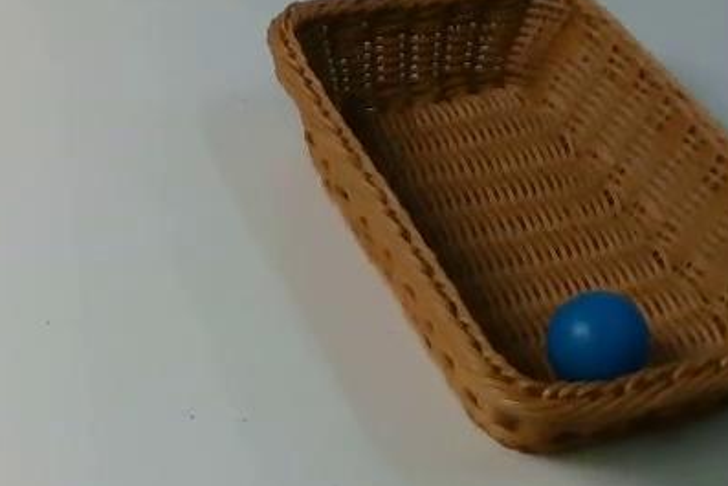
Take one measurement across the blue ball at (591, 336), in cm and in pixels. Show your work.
True size ≈ 4.4 cm
Opposite edges: (547, 336), (650, 336)
Size in pixels = 650 - 547 = 103 px
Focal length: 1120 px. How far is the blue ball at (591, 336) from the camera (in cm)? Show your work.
Distance = focal length × true size / size in pixels = 1120 × 4.4 / 103 = 47.8 cm
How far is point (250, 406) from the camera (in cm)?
50.8
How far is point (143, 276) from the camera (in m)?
0.56
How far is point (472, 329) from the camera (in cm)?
46.7
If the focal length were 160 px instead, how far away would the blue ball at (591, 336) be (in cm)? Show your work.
Distance = focal length × true size / size in pixels = 160 × 4.4 / 103 = 6.8 cm
